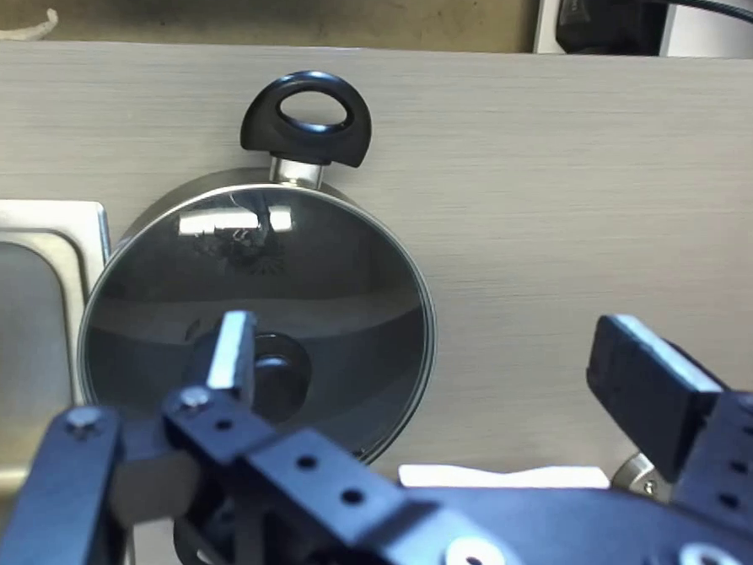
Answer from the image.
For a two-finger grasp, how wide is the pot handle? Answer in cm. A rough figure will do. Approximately 8 cm.
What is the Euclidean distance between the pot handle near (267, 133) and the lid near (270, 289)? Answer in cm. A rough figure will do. Approximately 11 cm.
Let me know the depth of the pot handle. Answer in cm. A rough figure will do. Approximately 39 cm.
